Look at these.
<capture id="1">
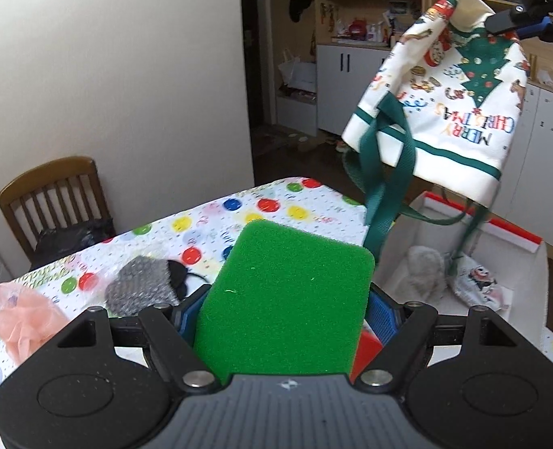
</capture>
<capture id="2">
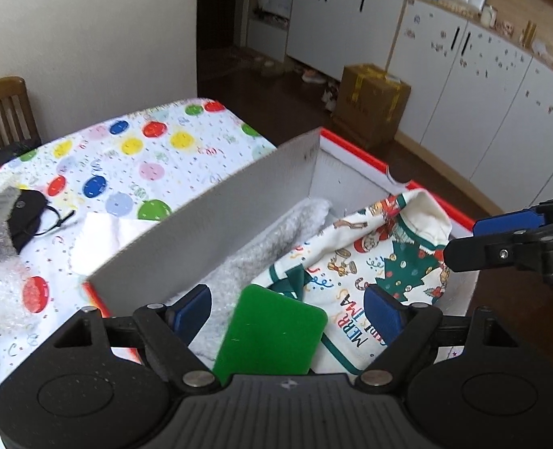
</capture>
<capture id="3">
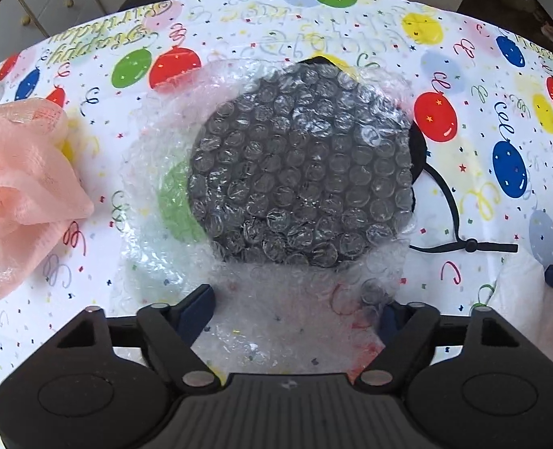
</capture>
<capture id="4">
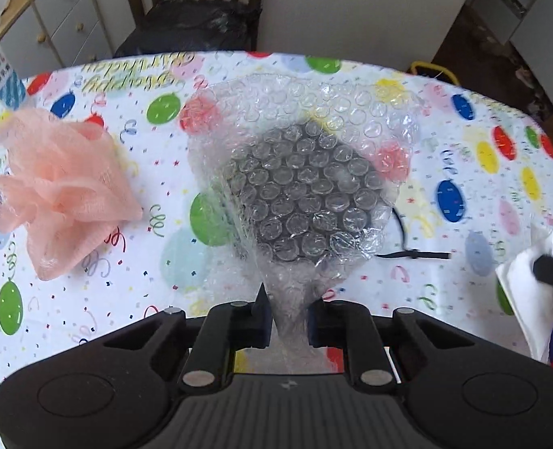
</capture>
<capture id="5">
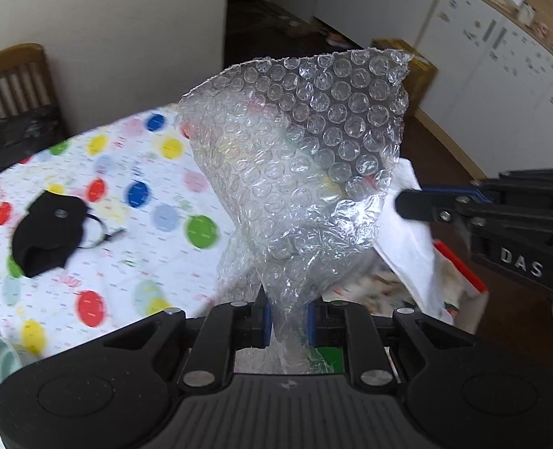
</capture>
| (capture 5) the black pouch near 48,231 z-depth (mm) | 324 |
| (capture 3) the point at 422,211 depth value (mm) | 163 |
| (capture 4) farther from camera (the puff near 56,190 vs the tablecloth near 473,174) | tablecloth |
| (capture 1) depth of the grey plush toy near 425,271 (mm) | 366 |
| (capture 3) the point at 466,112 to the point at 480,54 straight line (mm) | 81 |
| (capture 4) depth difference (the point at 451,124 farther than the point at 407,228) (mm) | 47 |
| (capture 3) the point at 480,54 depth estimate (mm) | 190 |
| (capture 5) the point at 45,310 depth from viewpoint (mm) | 295 |
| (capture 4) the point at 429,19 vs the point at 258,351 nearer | point at 258,351 |
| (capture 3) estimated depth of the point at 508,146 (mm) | 172 |
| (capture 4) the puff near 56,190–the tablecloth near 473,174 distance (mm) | 370 |
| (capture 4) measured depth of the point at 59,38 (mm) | 520 |
